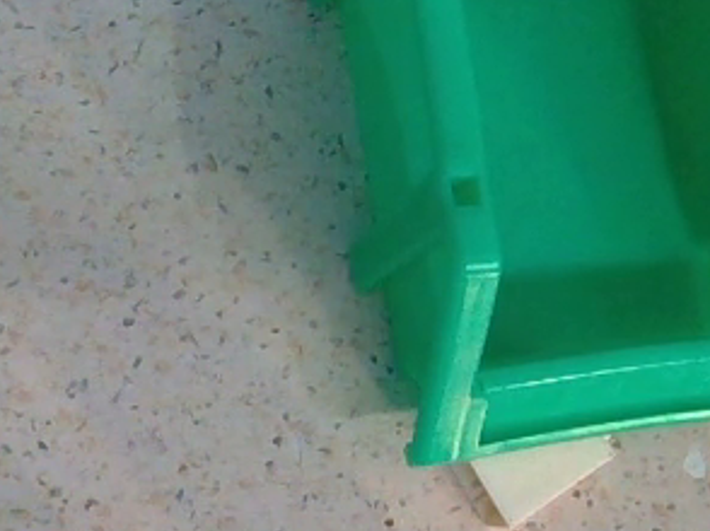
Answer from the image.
What's the range from the camera to point (148,6) (cm)?
27.8 cm
Estimate the distance between the camera and point (305,80). In cm, please.
28.6 cm
Tell me how far into the scene point (201,109) sits, measured from the camera. In cm, please.
27.5 cm
Farther one, point (411,515) or point (604,37)?
Point (604,37)
distance point (691,213) and point (148,6)
In cm, please.
17.8 cm
